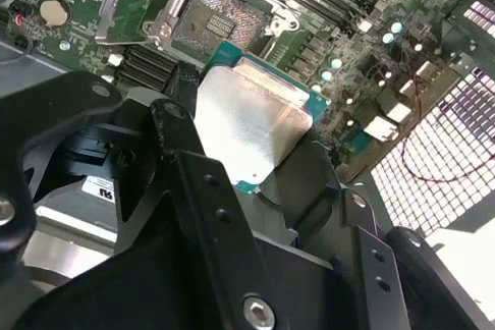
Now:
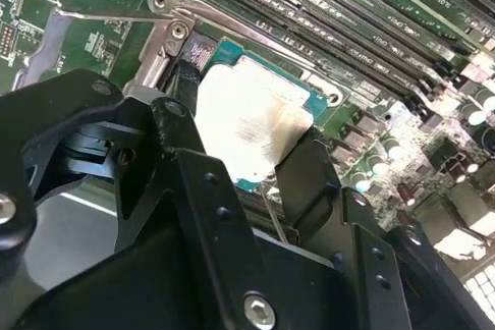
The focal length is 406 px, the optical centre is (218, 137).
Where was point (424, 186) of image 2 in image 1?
[360, 92]
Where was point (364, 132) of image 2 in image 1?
[314, 49]
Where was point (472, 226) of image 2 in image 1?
[388, 114]
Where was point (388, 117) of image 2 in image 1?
[331, 39]
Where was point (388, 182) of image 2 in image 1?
[335, 89]
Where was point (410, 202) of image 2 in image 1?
[349, 101]
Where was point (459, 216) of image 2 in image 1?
[381, 110]
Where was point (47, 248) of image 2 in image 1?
hidden
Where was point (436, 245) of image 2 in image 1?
[365, 129]
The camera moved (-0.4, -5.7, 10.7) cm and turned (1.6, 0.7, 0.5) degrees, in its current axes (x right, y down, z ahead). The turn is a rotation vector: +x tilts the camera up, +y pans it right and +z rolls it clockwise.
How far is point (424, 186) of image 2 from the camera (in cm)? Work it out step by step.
Same point in image 1: (360, 92)
Lens distortion: small
With the camera's turn undone = (360, 92) rotated by (-1.6, -0.7, -0.5) degrees = (354, 102)
Parallax in y = 102 - 186 = -84 px
Pixels from centre = 102 - 137 = -35 px
Depth = (focal length · move down - pixels from centre · move ahead) / parallax = (406 · (-5.7) - (-35) · 10.7) / (-84) = (-2314.2 - (-374.5)) / (-84) = -1939.7 / (-84) = 23.1 cm
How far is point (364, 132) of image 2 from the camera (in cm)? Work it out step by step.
Same point in image 1: (314, 49)
Lens distortion: small
With the camera's turn undone = (314, 49) rotated by (-1.6, -0.7, -0.5) degrees = (308, 60)
Parallax in y = 60 - 132 = -72 px
Pixels from centre = 60 - 137 = -77 px
Depth = (focal length · move down - pixels from centre · move ahead) / parallax = (406 · (-5.7) - (-77) · 10.7) / (-72) = (-2314.2 - (-823.9)) / (-72) = -1490.3 / (-72) = 20.7 cm
